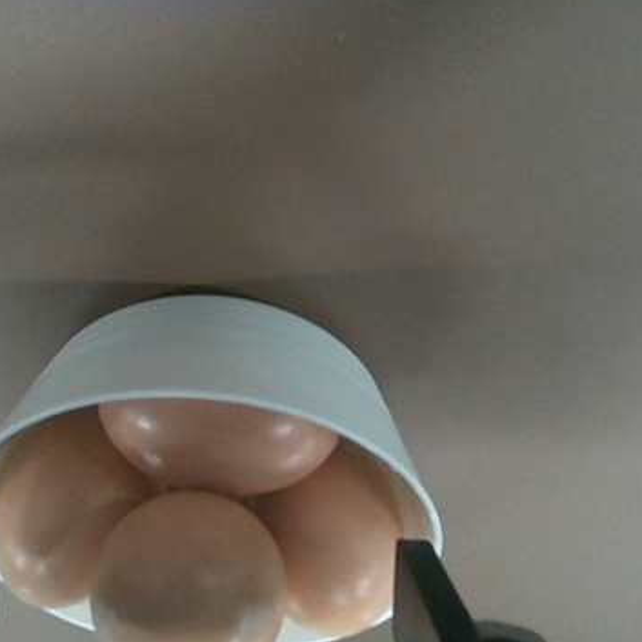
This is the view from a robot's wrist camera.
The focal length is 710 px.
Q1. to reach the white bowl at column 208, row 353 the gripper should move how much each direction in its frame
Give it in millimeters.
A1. 2 mm right, 50 mm up and 8 mm back in the gripper frame.

